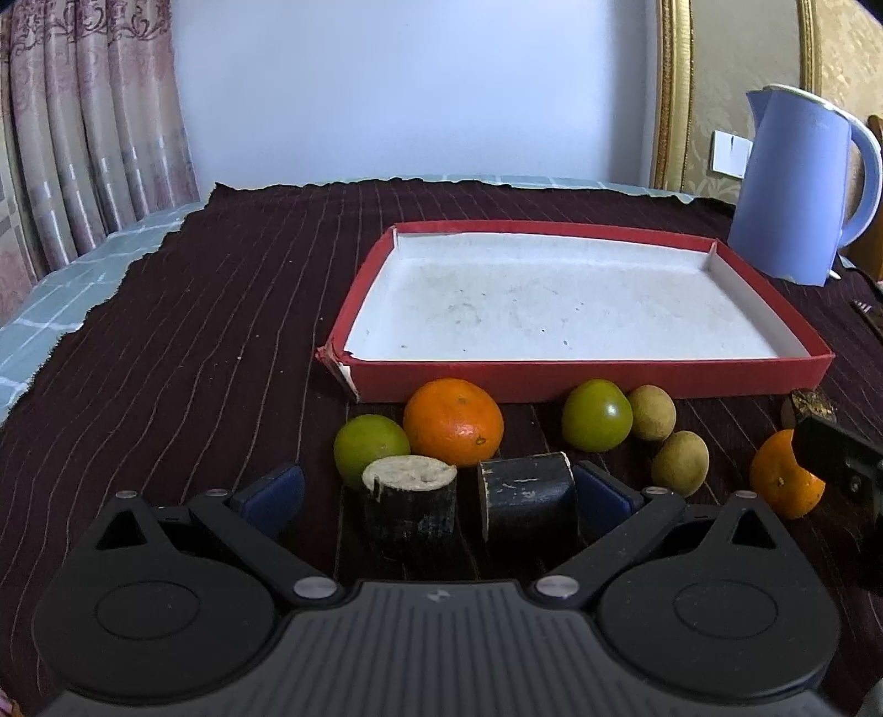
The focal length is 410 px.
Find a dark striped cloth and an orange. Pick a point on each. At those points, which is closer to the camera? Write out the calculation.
Dark striped cloth: pixel (188, 384), depth: about 23.0 cm
Orange: pixel (452, 422), depth: about 16.8 cm
Compare the depths: 16.8 < 23.0
Closer to the camera: orange
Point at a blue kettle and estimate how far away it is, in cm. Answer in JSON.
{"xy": [783, 245], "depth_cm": 32.5}
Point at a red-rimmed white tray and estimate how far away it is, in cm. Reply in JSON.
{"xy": [522, 309], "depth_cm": 28.5}
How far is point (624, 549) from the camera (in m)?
0.07
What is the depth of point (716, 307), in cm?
28.3
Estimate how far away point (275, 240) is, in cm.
42.6
